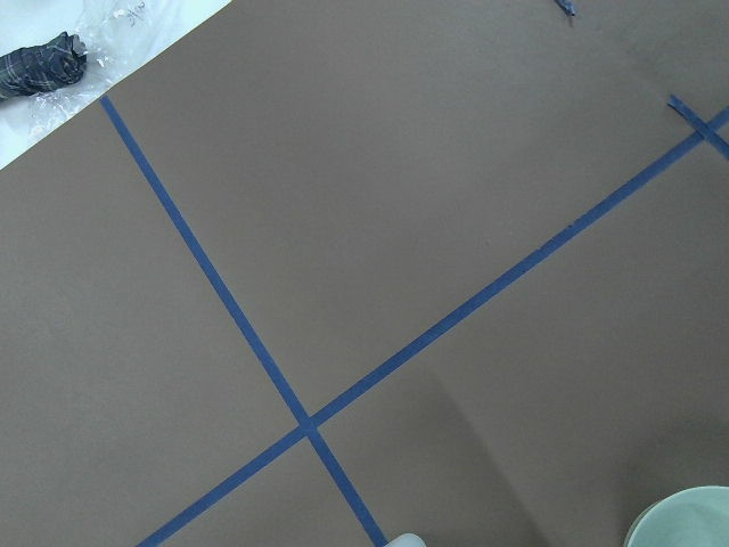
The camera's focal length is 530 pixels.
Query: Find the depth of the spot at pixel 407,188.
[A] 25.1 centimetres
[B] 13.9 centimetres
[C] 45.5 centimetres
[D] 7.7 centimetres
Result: C
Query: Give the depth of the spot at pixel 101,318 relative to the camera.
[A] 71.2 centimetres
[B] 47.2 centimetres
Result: B
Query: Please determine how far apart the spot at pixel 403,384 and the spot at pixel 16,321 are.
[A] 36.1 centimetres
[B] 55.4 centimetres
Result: A
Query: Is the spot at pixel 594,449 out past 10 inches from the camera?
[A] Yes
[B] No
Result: A
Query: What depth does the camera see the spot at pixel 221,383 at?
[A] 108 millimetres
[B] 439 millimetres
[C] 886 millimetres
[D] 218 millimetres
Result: B
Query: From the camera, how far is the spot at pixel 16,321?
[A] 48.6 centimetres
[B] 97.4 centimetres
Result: A
